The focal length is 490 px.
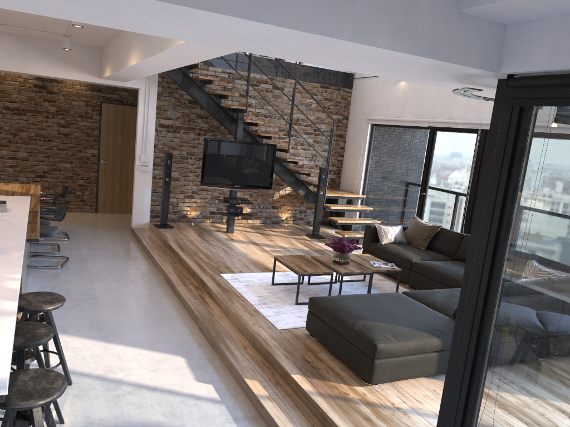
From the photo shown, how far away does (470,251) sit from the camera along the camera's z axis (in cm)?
223

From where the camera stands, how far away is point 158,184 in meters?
8.23

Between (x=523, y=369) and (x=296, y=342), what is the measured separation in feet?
7.69

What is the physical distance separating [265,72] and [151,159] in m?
2.34

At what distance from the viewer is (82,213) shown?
936cm

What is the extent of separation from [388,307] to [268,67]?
15.7 ft

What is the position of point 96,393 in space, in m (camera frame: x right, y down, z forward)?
(-1.32, 1.21, 3.45)

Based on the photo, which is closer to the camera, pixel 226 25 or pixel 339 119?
pixel 226 25

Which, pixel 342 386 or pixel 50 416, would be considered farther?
pixel 342 386

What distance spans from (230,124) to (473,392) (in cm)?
653

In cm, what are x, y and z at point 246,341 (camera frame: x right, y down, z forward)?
(-34, 105, 431)

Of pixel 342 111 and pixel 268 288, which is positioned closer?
pixel 268 288

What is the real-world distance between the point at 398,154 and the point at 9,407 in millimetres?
7160

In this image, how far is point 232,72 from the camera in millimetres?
7395

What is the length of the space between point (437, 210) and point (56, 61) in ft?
19.9

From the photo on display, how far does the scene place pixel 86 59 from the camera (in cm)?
737

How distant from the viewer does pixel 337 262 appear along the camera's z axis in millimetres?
5485

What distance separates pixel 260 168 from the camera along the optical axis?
7.93 metres

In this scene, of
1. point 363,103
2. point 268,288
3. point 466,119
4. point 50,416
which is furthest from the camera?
point 363,103

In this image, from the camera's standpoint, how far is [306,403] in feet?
11.1

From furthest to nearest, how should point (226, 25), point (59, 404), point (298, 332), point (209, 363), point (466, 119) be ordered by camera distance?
point (466, 119)
point (298, 332)
point (209, 363)
point (59, 404)
point (226, 25)

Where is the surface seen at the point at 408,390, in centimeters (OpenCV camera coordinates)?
(89, 122, 356)

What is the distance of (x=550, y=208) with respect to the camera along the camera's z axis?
6.33 feet
